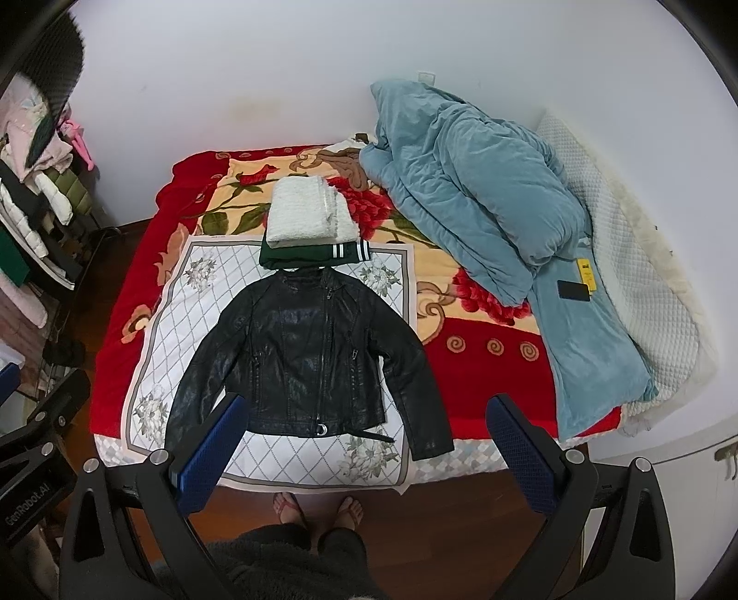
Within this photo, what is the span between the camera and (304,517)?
84.1cm

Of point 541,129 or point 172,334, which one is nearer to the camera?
point 172,334

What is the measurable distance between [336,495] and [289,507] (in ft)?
0.601

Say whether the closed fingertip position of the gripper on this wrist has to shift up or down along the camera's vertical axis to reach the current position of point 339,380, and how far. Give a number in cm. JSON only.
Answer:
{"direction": "down", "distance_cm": 12.7}

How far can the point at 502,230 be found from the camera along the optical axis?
780 mm

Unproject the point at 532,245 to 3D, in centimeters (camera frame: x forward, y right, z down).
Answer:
(69.6, 48.3, -19.3)

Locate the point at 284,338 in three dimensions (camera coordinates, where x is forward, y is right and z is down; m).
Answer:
(0.723, -0.212, 0.067)

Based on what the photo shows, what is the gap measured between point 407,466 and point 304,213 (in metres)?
0.730

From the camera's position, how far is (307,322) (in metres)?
0.748

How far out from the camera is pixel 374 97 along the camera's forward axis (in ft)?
3.372

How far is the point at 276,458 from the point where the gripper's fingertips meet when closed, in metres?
0.578

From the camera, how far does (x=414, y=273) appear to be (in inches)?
34.42

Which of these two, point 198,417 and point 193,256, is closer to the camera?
point 198,417

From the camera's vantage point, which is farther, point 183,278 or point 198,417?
point 183,278

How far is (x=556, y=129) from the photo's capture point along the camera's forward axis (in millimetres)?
906

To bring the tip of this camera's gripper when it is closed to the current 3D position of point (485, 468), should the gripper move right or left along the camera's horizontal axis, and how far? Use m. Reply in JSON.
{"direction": "right", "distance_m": 0.315}

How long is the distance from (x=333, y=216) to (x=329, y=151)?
0.614 m

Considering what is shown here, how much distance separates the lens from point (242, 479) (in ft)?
1.839

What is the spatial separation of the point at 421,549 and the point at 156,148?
2321mm

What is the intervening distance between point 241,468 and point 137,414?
35.3 cm

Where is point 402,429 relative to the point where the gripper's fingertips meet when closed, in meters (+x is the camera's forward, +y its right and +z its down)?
(0.499, 0.089, 0.239)

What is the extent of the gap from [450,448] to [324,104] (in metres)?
1.425

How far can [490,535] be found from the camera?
2.794 ft

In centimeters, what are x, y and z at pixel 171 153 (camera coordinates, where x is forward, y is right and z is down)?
(110.3, -106.5, -88.1)

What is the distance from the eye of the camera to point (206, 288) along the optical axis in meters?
0.796
